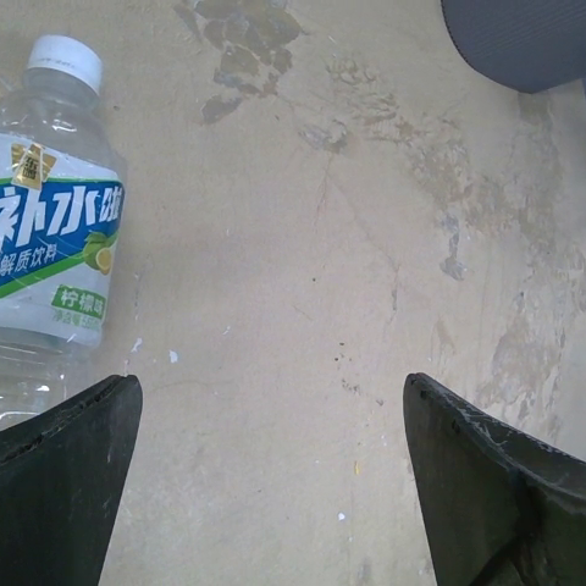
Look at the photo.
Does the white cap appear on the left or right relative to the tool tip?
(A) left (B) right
(A) left
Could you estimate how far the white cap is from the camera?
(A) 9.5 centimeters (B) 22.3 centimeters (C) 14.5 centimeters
(B) 22.3 centimeters
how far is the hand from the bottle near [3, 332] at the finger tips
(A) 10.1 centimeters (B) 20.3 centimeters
(A) 10.1 centimeters
